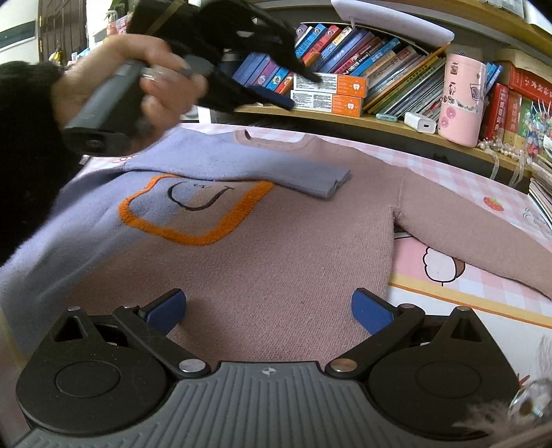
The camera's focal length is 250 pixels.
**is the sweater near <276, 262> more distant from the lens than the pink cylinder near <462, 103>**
no

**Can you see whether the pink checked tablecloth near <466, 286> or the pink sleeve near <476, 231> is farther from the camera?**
the pink sleeve

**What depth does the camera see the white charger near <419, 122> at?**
37.3 cm

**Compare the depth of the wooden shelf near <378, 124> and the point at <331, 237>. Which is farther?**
the wooden shelf near <378, 124>

